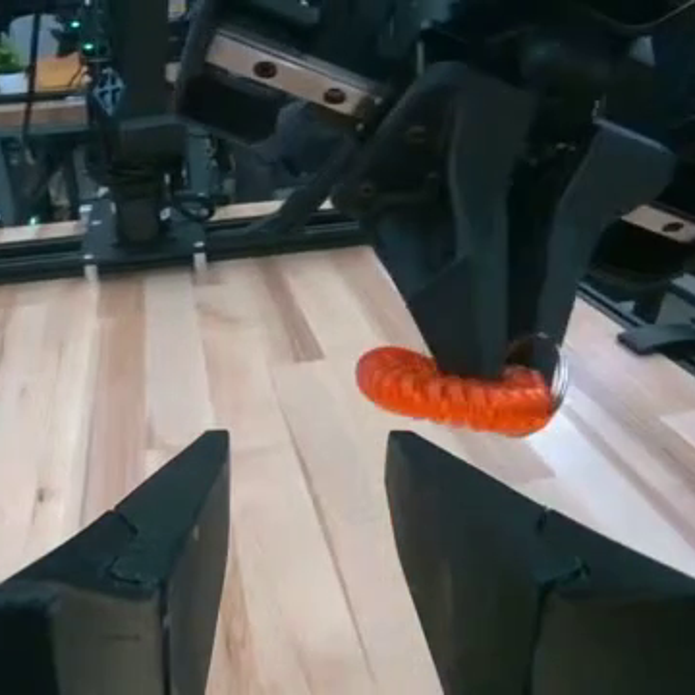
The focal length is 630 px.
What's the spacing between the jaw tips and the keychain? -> 0.056 m
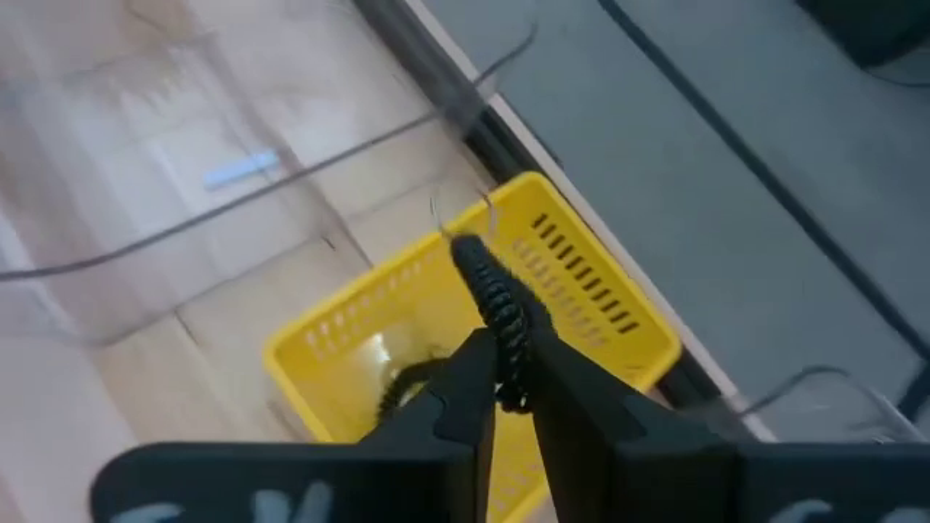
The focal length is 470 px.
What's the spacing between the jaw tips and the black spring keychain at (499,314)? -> 0.008 m
